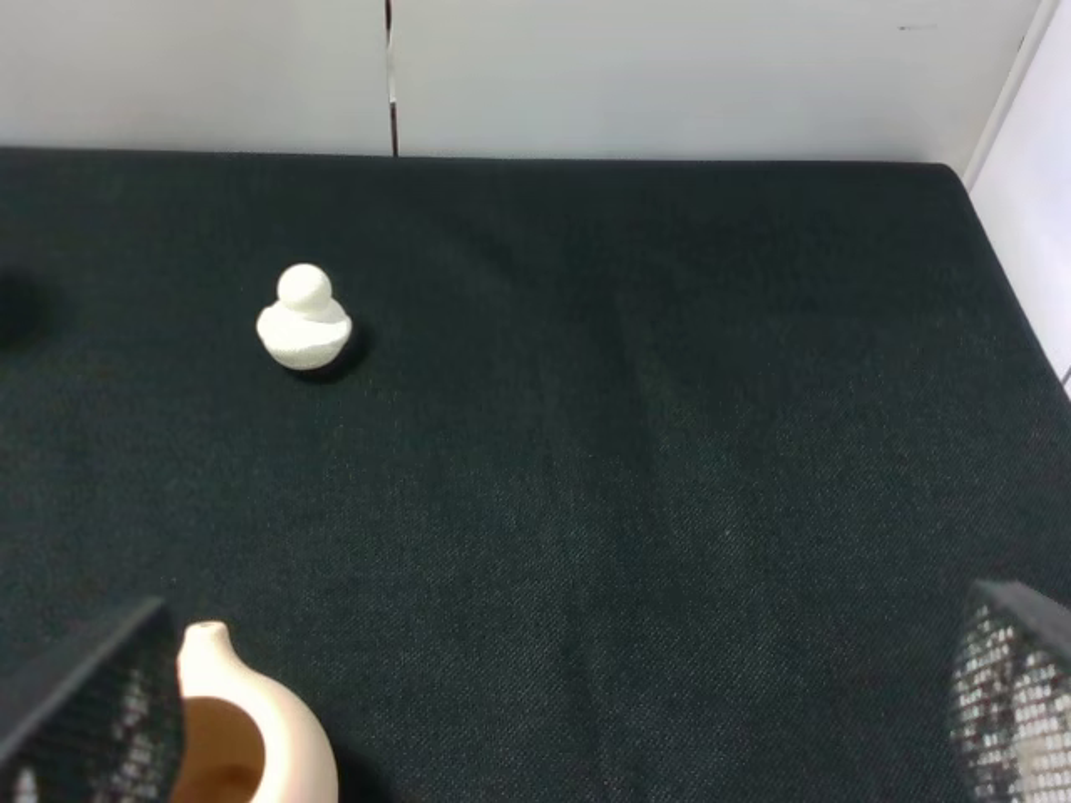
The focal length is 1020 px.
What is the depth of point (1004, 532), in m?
0.481
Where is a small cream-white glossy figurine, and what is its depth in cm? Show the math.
Pixel: (307, 327)
Opposite edges: (279, 281), (324, 365)
Size in the image = √((324 - 279)² + (365 - 281)²) = 95 px
Actual size ≈ 4.7 cm
Distance from the camera = focal length × actual size / size in the image = 1020 × 4.7 / 95 = 50.5 cm
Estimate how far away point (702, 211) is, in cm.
63.3
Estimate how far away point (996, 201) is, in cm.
65.9
